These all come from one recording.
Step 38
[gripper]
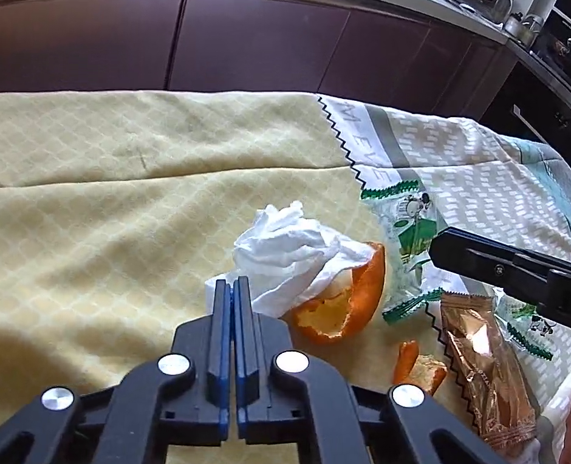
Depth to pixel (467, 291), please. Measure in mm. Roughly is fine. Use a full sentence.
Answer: The scene depth at pixel (467, 291) is 240 mm.
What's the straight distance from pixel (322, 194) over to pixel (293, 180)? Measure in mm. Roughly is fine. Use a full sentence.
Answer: The distance from pixel (322, 194) to pixel (293, 180) is 21 mm.
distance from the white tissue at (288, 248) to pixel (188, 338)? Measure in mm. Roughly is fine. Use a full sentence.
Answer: The white tissue at (288, 248) and pixel (188, 338) sit about 72 mm from each other.
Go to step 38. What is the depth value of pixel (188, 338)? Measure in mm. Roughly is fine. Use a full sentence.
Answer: Measured from the camera, pixel (188, 338) is 94 mm away.
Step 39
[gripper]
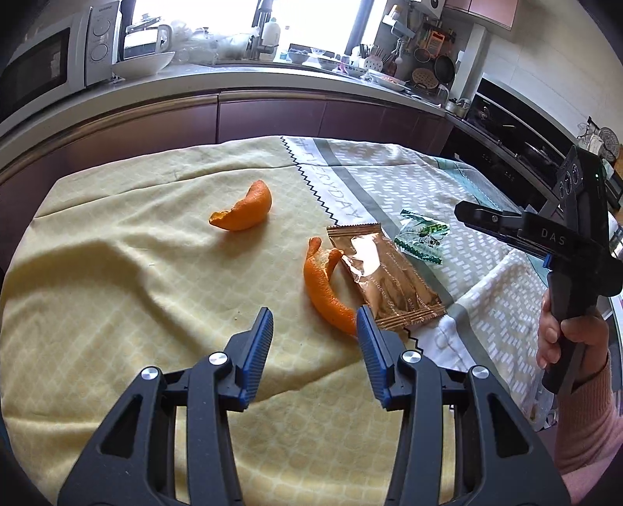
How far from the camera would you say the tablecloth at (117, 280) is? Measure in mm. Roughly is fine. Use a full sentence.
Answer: The depth of the tablecloth at (117, 280) is 130 mm.
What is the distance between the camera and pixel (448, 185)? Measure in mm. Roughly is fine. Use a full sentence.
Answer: Along the camera's viewing axis, pixel (448, 185) is 394 mm out.
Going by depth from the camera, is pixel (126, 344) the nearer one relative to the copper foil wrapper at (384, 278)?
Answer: yes
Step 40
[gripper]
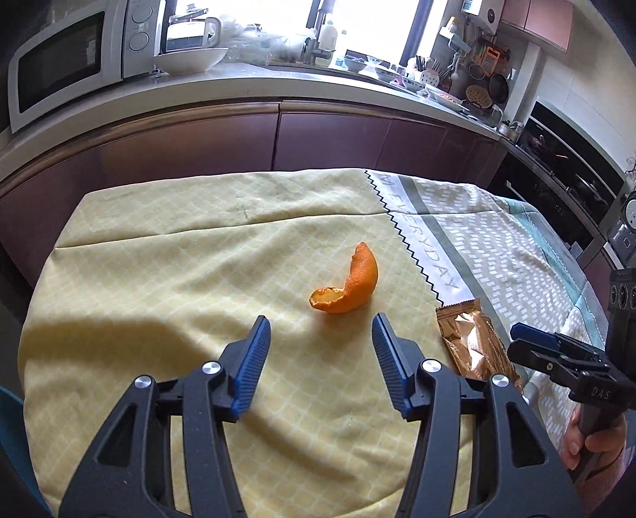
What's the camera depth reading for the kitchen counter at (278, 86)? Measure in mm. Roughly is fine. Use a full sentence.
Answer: The distance from the camera to the kitchen counter at (278, 86) is 370 mm.
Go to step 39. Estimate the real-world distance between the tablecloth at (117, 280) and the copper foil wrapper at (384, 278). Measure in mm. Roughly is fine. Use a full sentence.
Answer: Measured point to point, the tablecloth at (117, 280) and the copper foil wrapper at (384, 278) are 202 mm apart.
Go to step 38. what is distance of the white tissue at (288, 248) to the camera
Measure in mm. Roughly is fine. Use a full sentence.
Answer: The distance from the camera to the white tissue at (288, 248) comes out to 158 mm.
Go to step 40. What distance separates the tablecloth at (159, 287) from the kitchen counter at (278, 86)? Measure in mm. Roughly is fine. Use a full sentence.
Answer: In the real scene, the tablecloth at (159, 287) and the kitchen counter at (278, 86) are separated by 410 mm, point to point.
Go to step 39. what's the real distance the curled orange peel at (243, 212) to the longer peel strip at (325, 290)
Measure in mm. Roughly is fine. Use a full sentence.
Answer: The distance from the curled orange peel at (243, 212) to the longer peel strip at (325, 290) is 89 mm.
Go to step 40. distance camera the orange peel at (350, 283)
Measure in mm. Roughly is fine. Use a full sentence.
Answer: In camera coordinates, the orange peel at (350, 283) has a depth of 156 mm.
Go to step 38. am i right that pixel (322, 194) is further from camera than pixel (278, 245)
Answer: yes
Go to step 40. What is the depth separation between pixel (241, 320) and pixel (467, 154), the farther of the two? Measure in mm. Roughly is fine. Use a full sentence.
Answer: Pixel (467, 154) sits deeper in the scene than pixel (241, 320), by 826 mm.
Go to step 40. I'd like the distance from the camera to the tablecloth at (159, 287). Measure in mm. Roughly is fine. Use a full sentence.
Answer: The distance between the lens and the tablecloth at (159, 287) is 141 mm.
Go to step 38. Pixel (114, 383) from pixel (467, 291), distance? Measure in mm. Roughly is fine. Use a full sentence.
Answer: Pixel (467, 291) lies at a distance from pixel (114, 383) of about 225 mm.
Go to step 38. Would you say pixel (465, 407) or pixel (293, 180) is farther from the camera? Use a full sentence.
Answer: Of pixel (465, 407) and pixel (293, 180), the camera is farther from pixel (293, 180).
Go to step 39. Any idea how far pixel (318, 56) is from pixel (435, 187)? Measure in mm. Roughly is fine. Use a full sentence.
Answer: The segment joining pixel (318, 56) and pixel (435, 187) has a length of 1066 mm.
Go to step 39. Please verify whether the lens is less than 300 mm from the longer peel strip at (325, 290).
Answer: yes
